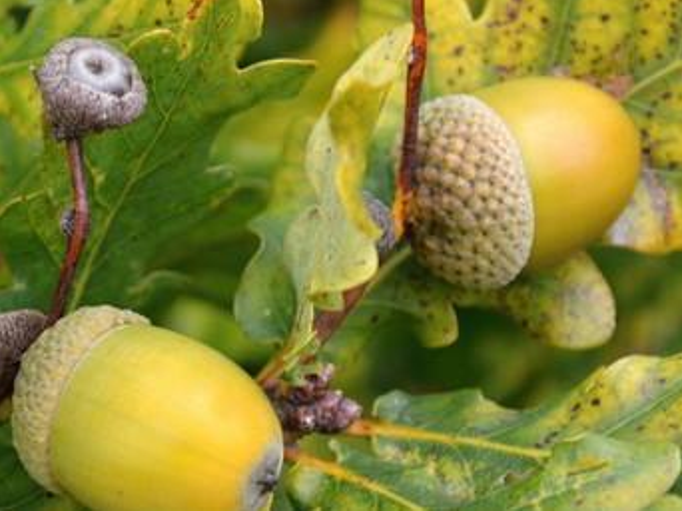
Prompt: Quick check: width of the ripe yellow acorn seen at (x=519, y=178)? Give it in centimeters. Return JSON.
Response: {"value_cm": 1.7}

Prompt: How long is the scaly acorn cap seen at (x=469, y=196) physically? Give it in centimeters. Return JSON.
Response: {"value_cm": 1.7}

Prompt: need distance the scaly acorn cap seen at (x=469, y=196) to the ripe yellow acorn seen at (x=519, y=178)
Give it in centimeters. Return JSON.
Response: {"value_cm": 0.5}

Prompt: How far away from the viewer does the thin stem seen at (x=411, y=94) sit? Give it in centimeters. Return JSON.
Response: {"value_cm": 26.9}

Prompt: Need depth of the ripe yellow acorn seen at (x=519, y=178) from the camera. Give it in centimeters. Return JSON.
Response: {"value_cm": 27.6}

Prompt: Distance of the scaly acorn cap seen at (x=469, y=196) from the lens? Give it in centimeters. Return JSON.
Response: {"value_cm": 27.4}

